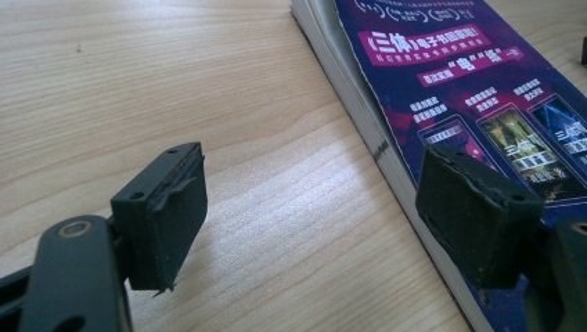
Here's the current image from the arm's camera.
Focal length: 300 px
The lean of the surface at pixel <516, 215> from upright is 44°.
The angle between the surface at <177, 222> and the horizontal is 77°.
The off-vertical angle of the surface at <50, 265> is 57°.
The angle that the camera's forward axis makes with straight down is 33°.
